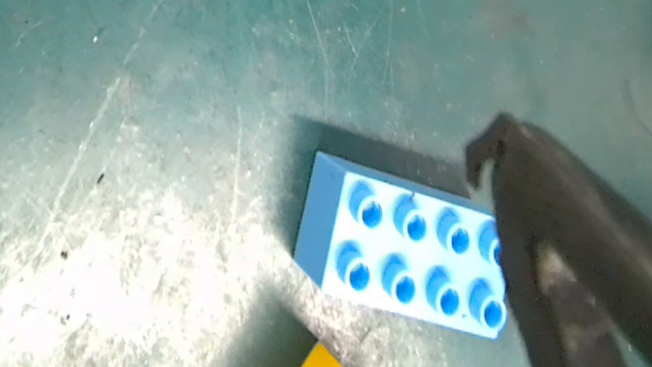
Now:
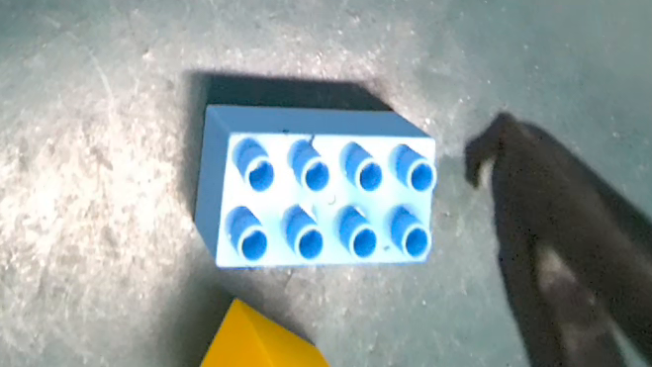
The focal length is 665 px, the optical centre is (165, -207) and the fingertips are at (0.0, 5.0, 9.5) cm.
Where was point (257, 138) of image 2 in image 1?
[369, 182]
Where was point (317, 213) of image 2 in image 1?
[412, 263]
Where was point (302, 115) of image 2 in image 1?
[395, 179]
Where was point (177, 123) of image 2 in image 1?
[289, 162]
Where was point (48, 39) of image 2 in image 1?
[199, 59]
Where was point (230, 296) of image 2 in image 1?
[313, 338]
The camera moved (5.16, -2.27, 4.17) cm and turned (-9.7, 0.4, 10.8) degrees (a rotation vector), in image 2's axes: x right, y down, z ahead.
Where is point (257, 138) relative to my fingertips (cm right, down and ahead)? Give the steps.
In image 1: (369, 182)
Lens distortion: small
Corrected for the turn = (369, 182) rotated by (9.7, -0.4, -10.8) degrees = (403, 3)
Shift in x = 403 - 257 = 146 px
Pixels from centre = 403 - 165 = 238 px
Depth = (focal length × move right - pixels from centre × move ahead) / shift = (665 × 5.16 - 238 × 4.17) / 146 = (3431.4 - 992.46) / 146 = 2438.94 / 146 = 16.7 cm
Right of the camera ≈ 2.3 cm
Down from the camera ≈ 8.1 cm
Offset = (right, down, depth) - fingertips = (2.3, 8.1, 16.7) - (0.0, 5.0, 9.5) = (2.3, 3.1, 7.2) cm
Is that point where the fingertips would close? no
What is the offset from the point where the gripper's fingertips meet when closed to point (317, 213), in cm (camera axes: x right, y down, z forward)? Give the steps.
In image 1: (412, 263)
Lens distortion: small
Corrected for the turn = (412, 263) rotated by (9.7, -0.4, -10.8) degrees = (451, 63)
Shift in y = 63 - 213 = -150 px
Pixels from centre = 63 - (-207) = 270 px
Depth = (focal length × move down - pixels from centre × move ahead) / shift = (665 × (-2.27) - 270 × 4.17) / (-150) = (-1509.55 - 1125.9) / (-150) = -2635.45 / (-150) = 17.6 cm
Right of the camera ≈ 4.0 cm
Down from the camera ≈ 10.4 cm
Offset = (right, down, depth) - fingertips = (4.0, 10.4, 17.6) - (0.0, 5.0, 9.5) = (4.0, 5.4, 8.1) cm
Is that point where the fingertips would close? no
